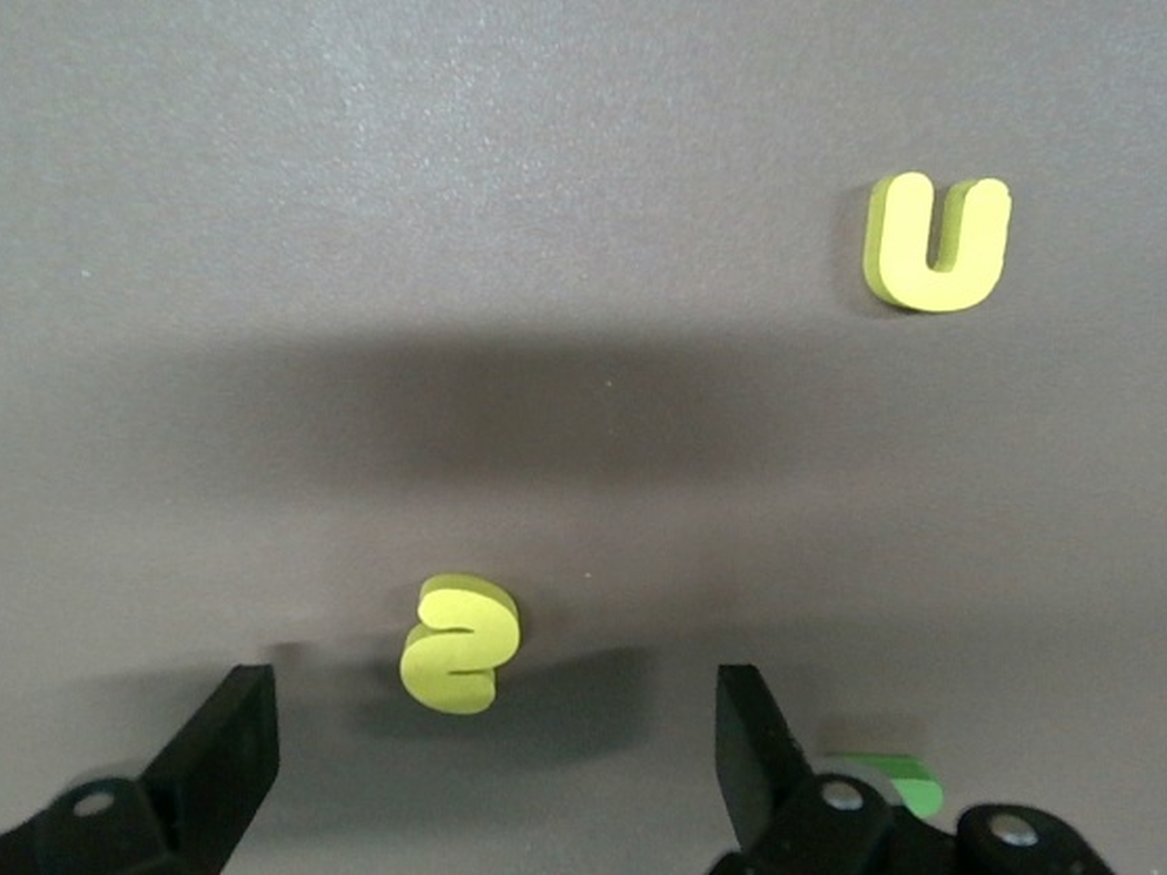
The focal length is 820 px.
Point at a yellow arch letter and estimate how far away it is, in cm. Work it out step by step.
Location: (949, 248)
Edges: (862, 238), (1007, 250)
Apparent span = sqrt((1007 - 862)^2 + (250 - 238)^2) = 145 px
Actual span: about 2.5 cm
Distance from the camera = focal length * actual span / apparent span = 820 * 2.5 / 145 = 14.1 cm
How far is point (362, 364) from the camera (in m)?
0.149
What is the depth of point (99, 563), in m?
0.151
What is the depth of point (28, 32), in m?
0.137
